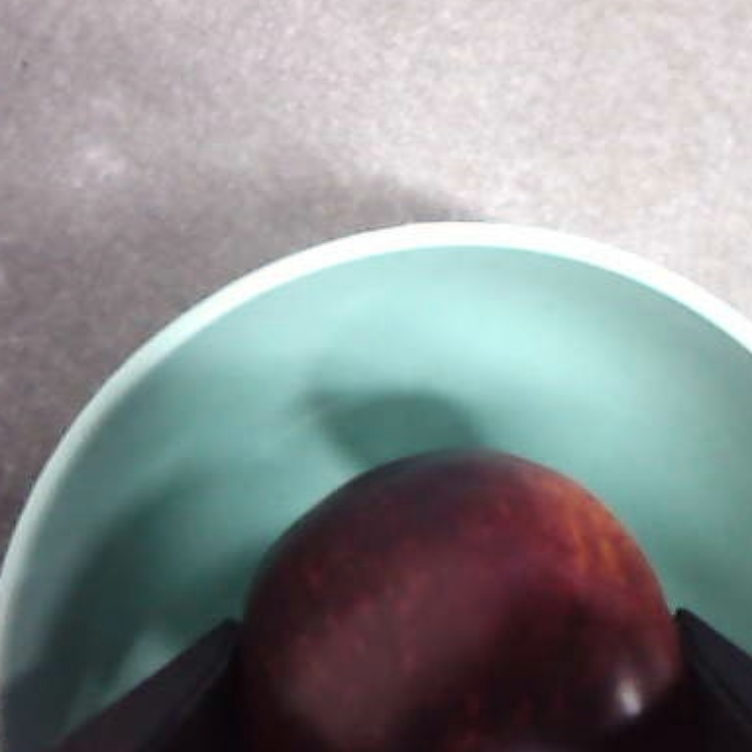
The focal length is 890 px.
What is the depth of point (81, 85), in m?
0.170
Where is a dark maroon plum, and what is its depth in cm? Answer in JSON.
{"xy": [468, 719], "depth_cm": 9.4}
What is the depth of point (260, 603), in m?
0.113
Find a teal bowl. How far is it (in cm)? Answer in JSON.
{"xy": [372, 348], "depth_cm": 14.7}
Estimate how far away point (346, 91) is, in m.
0.174
